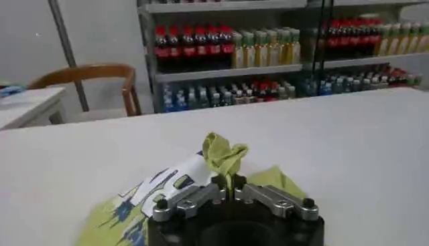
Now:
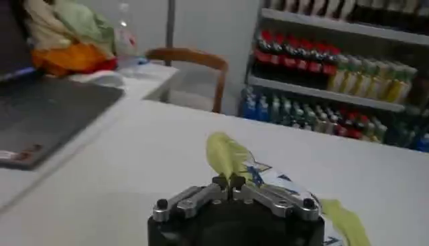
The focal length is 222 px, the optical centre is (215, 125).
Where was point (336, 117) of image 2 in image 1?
[251, 91]
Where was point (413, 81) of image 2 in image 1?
[300, 41]
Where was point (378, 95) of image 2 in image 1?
[278, 61]
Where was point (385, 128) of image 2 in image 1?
[293, 88]
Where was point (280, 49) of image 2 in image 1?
[176, 40]
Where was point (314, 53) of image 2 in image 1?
[210, 36]
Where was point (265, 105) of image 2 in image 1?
[182, 99]
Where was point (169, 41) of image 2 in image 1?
[69, 62]
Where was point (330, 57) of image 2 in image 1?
[226, 37]
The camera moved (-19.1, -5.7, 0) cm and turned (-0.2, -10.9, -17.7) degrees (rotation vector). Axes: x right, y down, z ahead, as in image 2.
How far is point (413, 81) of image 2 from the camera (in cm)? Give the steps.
In image 1: (300, 41)
Lens distortion: small
With the camera's turn undone = (300, 41) rotated by (0.2, 10.9, 17.7) degrees = (378, 71)
Shift in x = 378 - 413 = -35 px
Pixels from centre = 378 - 215 = 163 px
Depth = (focal length × move right - pixels from centre × move ahead) / shift = (222 × (-19.1) - 163 × 0) / (-35) = (-4240.2 - 0) / (-35) = -4240.2 / (-35) = 121.1 cm
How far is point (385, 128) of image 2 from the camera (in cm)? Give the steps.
In image 1: (293, 88)
Lens distortion: small
With the camera's turn undone = (293, 88) rotated by (0.2, 10.9, 17.7) degrees = (353, 118)
Shift in x = 353 - 385 = -32 px
Pixels from centre = 353 - 215 = 138 px
Depth = (focal length × move right - pixels from centre × move ahead) / shift = (222 × (-19.1) - 138 × 0) / (-32) = (-4240.2 - 0) / (-32) = -4240.2 / (-32) = 132.5 cm
